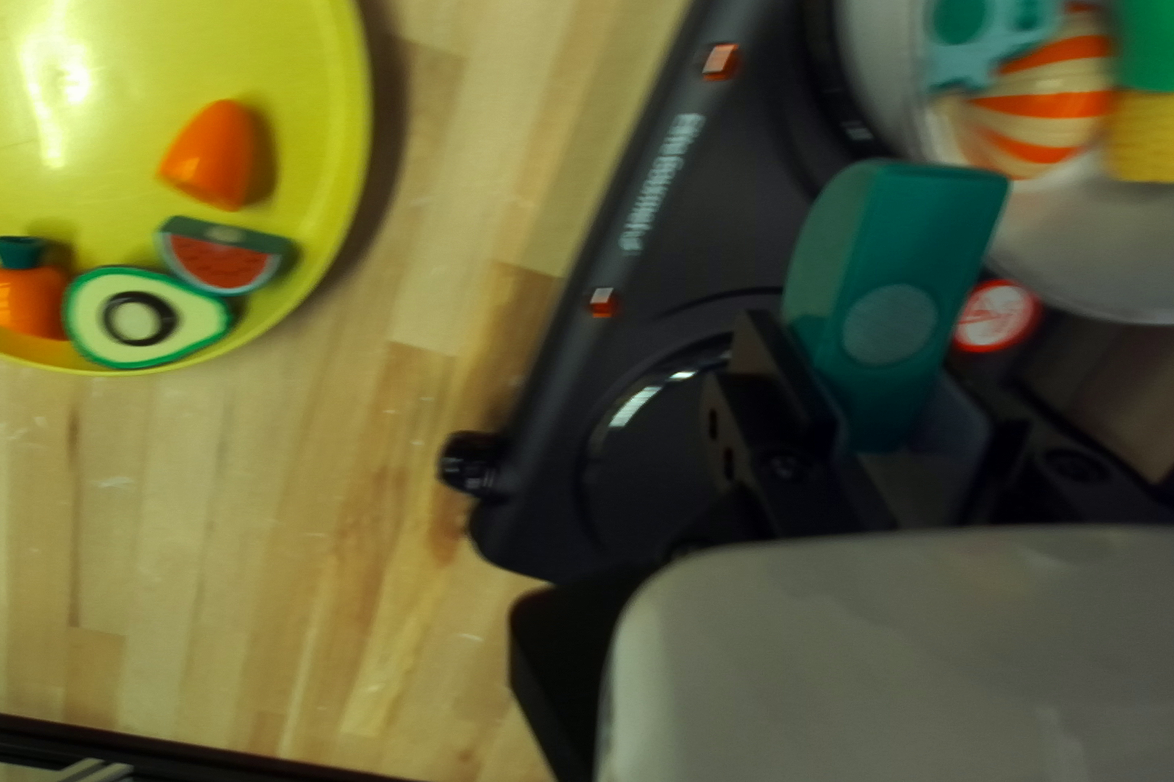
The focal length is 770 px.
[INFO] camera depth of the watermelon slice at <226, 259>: 33 centimetres
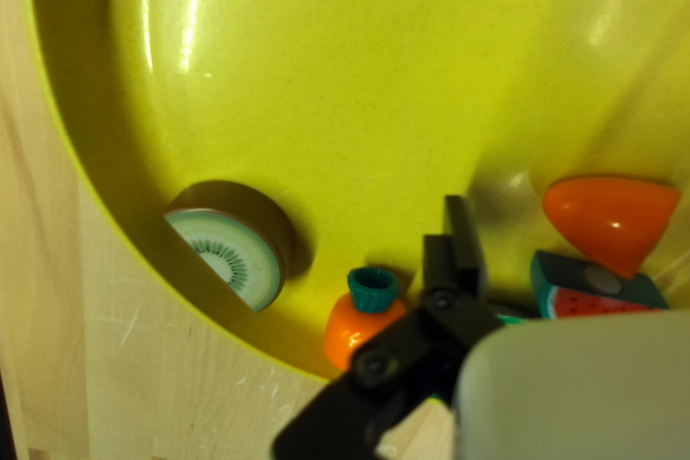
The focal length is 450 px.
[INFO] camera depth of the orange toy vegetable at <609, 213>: 15 centimetres
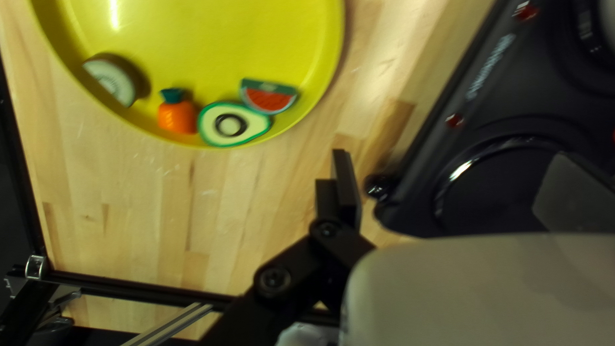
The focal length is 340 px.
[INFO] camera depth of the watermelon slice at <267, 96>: 32 centimetres
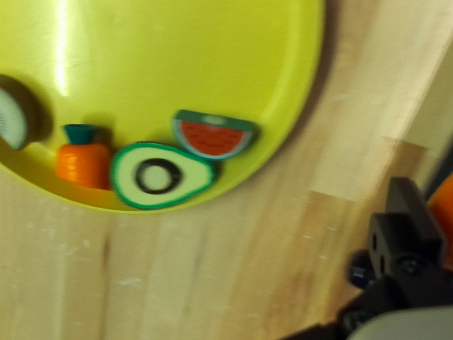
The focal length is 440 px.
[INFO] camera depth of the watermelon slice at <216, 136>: 29 centimetres
